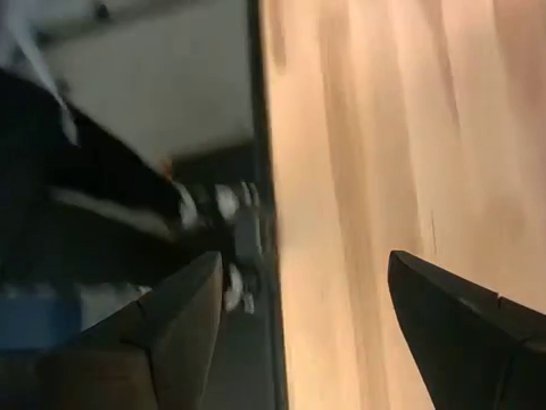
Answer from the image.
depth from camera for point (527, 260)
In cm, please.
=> Roughly 30.5 centimetres.
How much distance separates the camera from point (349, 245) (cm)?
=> Point (349, 245) sits about 35.4 centimetres away.
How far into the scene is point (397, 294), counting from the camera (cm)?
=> Estimated at 10.1 centimetres.
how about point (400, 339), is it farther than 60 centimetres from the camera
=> no
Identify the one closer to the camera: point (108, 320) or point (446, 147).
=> Pretty sure it's point (108, 320).
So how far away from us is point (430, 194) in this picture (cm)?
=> It's about 33.4 centimetres away.
